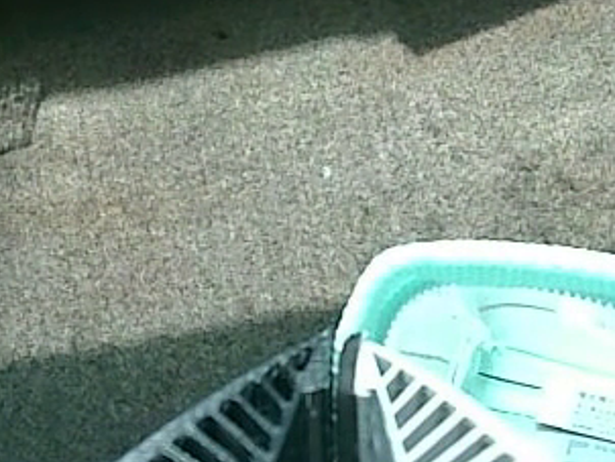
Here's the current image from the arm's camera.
(1) how far is the spot at pixel <133, 281> from the spot at pixel <381, 143> in real life
Options: 14.1 centimeters | 24.2 centimeters | 41.8 centimeters | 8.1 centimeters
Solution: 8.1 centimeters
(2) Depth estimate for the spot at pixel <381, 143>, please.
Options: 26.5 centimeters | 44.5 centimeters
Solution: 26.5 centimeters
(3) the camera and the spot at pixel <499, 80> less than 60 centimeters apart?
Options: Yes | No
Solution: Yes
(4) How far does the spot at pixel <499, 80> sit from the spot at pixel <422, 145>?
Options: 2.9 centimeters | 1.6 centimeters | 5.2 centimeters
Solution: 2.9 centimeters
(5) What is the distance between the camera and the spot at pixel <552, 171>?
Options: 4.8 centimeters | 14.7 centimeters | 25.9 centimeters | 8.4 centimeters
Solution: 25.9 centimeters
(6) does the camera sit more than 10 centimeters from the spot at pixel <133, 281>
Options: No | Yes
Solution: Yes
(7) How far is the spot at pixel <121, 141> from the spot at pixel <552, 171>?
Options: 12.4 centimeters | 20.5 centimeters | 34.0 centimeters
Solution: 12.4 centimeters
